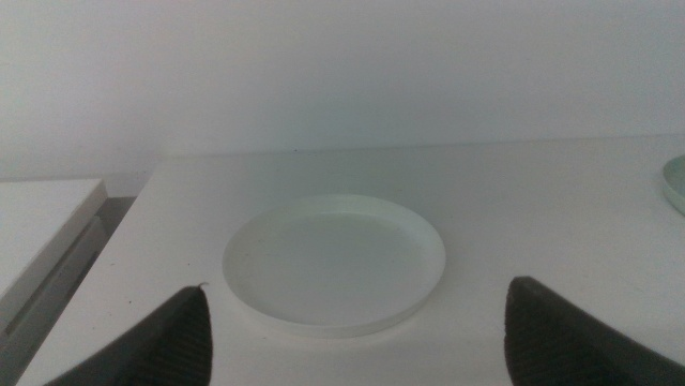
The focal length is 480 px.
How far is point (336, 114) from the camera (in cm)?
62.2
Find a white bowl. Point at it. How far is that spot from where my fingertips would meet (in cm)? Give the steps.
Where the fingertips would meet: pixel (358, 319), depth ≈ 11.9 cm
White bowl: pixel (335, 263), depth ≈ 42.5 cm
Ahead = object depth - fingertip depth = 42.5 - 11.9 = 30.6 cm
Right of the fingertips ≈ -1.0 cm
Down from the fingertips ≈ 3.0 cm
Straight-line distance = sqrt(ahead^2 + right^2 + down^2) = sqrt(30.6^2 + (-1.0)^2 + 3.0^2) = 30.8 cm
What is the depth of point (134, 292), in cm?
40.2
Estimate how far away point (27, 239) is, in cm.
47.8
